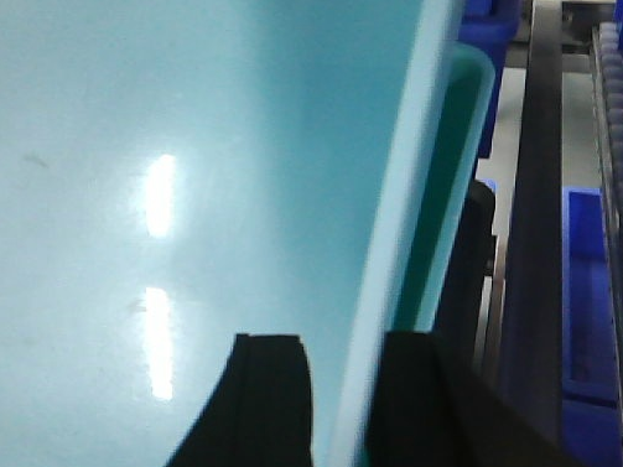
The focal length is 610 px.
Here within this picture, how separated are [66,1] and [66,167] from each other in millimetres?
61

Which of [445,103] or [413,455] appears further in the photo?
[445,103]

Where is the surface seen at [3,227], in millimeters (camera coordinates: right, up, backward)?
(-107, 2, -219)

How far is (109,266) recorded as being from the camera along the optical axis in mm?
210

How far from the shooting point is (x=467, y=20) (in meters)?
0.448

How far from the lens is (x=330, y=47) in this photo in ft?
0.675

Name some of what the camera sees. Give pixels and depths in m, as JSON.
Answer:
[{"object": "held bin", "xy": [223, 203], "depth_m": 0.210}]

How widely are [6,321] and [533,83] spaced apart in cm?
59.0

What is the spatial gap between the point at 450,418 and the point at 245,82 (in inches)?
5.99

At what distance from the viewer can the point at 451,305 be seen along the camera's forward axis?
14.90 inches

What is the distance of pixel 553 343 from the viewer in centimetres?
41.7

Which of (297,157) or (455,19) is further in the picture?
(297,157)

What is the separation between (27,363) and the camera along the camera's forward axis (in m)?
0.210

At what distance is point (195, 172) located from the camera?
21.0 centimetres

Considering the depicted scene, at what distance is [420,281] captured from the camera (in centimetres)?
23.6

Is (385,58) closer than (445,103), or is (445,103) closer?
(385,58)

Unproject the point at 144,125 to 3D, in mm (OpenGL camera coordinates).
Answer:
(-57, 37, -213)

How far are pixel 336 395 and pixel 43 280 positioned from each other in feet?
0.347
